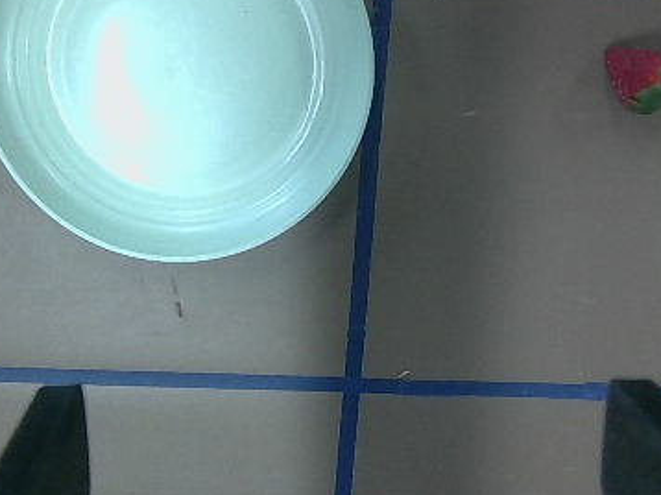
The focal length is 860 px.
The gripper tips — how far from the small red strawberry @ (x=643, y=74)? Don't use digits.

three hundred thirty millimetres

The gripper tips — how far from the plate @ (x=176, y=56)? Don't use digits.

three hundred ten millimetres

